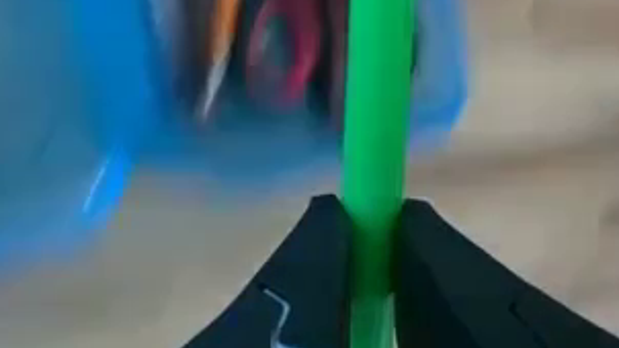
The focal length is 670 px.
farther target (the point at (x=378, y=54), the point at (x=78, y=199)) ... The point at (x=78, y=199)
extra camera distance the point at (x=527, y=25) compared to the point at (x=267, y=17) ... 0.09 metres
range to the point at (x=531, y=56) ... 0.36 metres
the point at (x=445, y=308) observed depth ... 0.07 metres
